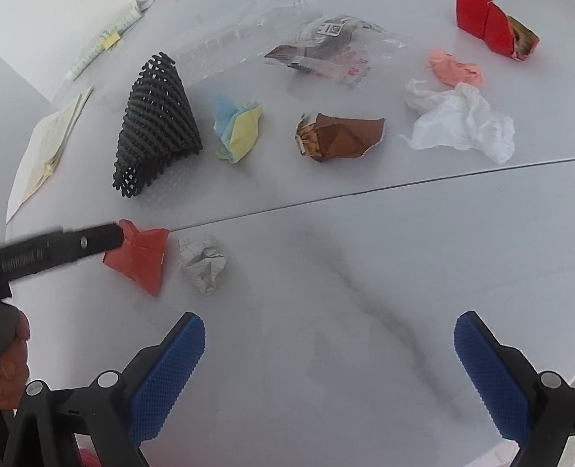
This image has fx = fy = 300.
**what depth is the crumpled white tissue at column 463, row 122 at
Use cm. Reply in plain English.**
From the lens, the crumpled white tissue at column 463, row 122 is about 16.6 cm away.

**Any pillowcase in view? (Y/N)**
N

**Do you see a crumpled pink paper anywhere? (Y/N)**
Y

